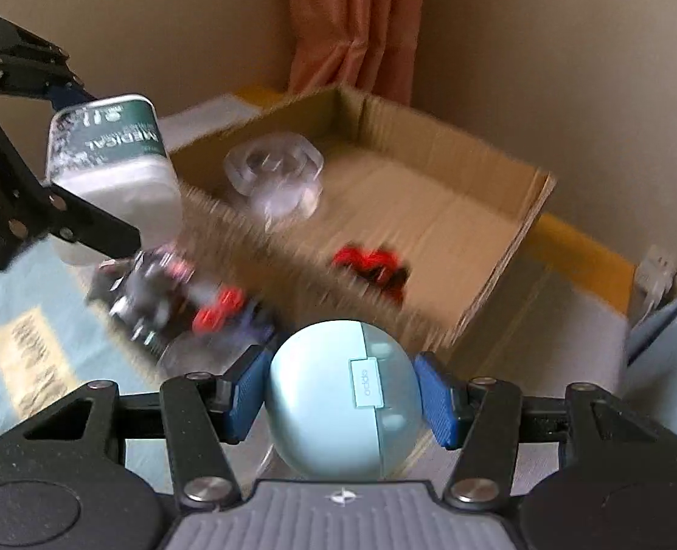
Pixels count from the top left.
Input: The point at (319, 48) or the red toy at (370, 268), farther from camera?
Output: the point at (319, 48)
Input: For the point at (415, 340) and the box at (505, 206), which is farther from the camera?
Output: the box at (505, 206)
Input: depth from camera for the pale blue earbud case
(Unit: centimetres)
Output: 12.2 cm
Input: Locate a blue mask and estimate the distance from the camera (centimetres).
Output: not in frame
